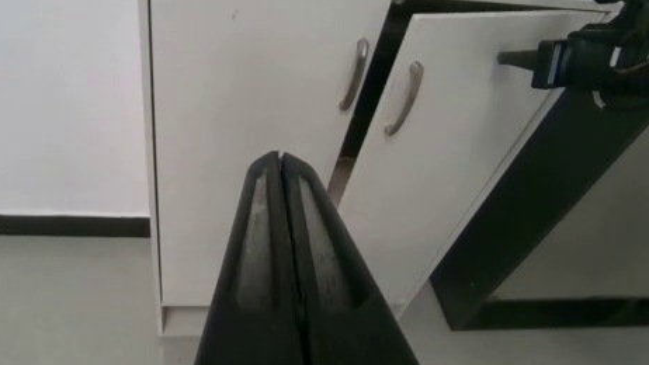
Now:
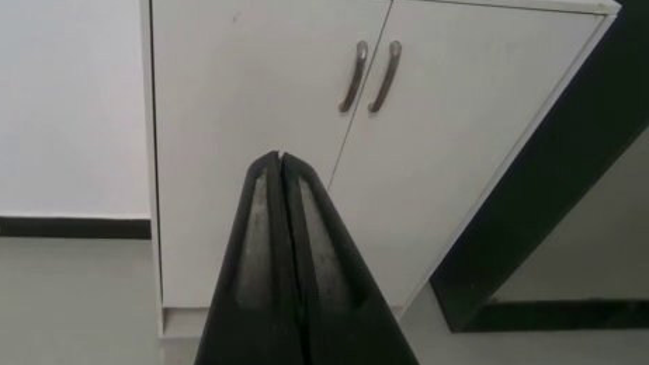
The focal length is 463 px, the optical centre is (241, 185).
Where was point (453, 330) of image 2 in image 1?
[452, 328]
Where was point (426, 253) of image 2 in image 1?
[426, 251]
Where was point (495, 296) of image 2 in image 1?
[495, 294]
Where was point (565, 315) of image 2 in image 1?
[565, 313]
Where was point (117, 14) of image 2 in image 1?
[115, 12]
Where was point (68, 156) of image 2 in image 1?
[66, 154]
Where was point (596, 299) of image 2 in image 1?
[596, 297]
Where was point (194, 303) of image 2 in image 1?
[194, 302]
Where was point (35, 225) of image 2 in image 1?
[34, 223]
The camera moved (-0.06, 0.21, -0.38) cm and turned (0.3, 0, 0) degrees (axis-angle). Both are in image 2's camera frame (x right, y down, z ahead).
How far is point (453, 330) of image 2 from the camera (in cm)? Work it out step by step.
Same point in image 1: (452, 328)
Lens distortion: small
Corrected for the turn = (452, 328) rotated by (-0.3, 0, 0) degrees = (452, 331)
Disparity in x = 452 − 453 = -1 px, too small to triangulate
Depth ≈ 119.4 cm
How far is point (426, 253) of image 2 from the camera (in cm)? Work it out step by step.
Same point in image 1: (426, 251)
Lens distortion: small
Corrected for the turn = (426, 251) rotated by (-0.3, 0, 0) degrees = (426, 253)
Disparity in x = 426 − 426 = 0 px, too small to triangulate
Depth ≈ 91.3 cm
